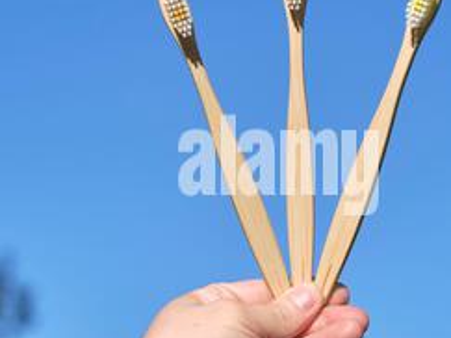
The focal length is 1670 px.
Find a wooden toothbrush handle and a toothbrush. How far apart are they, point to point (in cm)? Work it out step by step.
Wooden toothbrush handle: at (299, 171), depth ≈ 78.4 cm
Toothbrush: at (375, 134), depth ≈ 77.6 cm
Gap in the image plane ≈ 3.9 cm
Depth gap = 78.4 - 77.6 = 0.8 cm
Distance = sqrt(gap in the image plane^2 + depth gap^2) = sqrt(3.9^2 + 0.8^2) = 4.0 cm
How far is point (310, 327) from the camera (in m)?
0.787
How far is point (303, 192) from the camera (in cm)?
78.5
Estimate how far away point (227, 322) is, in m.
0.735
